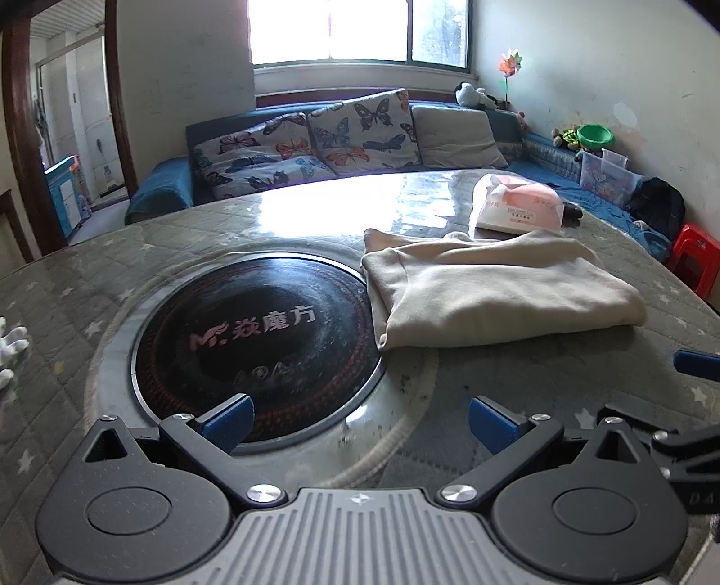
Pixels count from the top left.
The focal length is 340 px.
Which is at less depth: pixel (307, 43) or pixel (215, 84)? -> pixel (215, 84)
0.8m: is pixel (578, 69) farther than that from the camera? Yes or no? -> Yes.
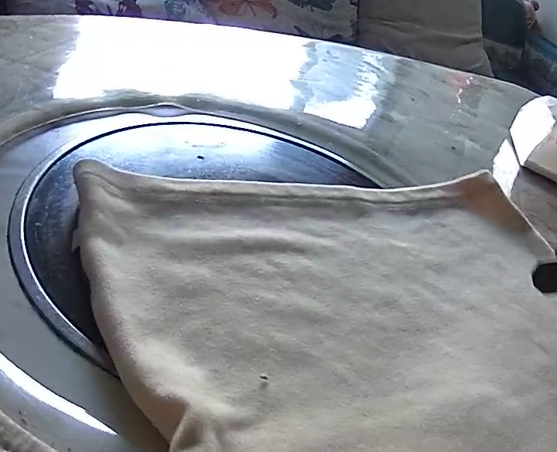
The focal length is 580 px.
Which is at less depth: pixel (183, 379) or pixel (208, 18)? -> pixel (183, 379)
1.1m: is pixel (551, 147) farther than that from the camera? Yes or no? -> No.
